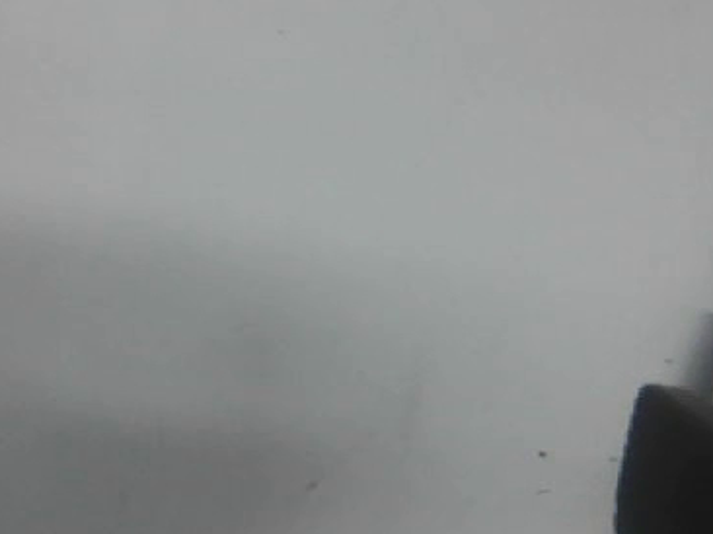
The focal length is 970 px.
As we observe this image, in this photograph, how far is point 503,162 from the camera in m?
0.276

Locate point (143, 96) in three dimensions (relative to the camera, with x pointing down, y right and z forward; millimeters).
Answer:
(-41, -51, 229)

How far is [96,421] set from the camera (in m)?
0.247

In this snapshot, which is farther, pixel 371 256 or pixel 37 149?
pixel 371 256

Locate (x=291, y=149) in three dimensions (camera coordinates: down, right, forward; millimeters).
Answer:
(-30, -17, 249)

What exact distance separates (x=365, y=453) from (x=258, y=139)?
0.321 ft

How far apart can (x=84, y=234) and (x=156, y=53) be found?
0.156 feet

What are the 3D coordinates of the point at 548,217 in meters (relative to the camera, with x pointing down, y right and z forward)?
(-0.015, 0.055, 0.287)

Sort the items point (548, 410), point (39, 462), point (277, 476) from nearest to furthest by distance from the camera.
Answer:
point (39, 462)
point (277, 476)
point (548, 410)

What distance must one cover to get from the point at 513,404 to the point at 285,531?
7.8cm

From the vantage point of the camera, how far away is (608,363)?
311mm

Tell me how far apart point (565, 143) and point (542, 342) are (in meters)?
0.060

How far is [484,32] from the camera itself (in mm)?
262

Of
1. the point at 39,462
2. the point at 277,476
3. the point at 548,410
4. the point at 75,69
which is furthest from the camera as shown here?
the point at 548,410

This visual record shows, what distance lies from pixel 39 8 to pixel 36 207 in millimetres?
47

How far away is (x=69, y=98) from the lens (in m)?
0.223

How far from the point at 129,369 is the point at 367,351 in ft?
0.220

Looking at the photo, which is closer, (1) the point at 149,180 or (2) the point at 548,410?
(1) the point at 149,180

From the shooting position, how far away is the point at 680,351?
321 mm

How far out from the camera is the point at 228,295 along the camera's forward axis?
253 millimetres

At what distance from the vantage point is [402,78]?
0.256 m

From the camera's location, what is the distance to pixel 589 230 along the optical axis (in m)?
0.294

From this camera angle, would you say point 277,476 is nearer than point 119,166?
No
